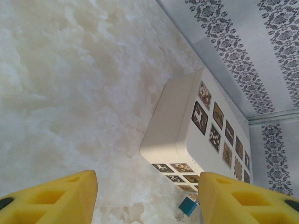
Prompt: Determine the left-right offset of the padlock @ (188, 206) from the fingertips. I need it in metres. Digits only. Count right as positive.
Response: 0.071

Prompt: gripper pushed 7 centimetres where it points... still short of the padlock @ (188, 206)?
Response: yes

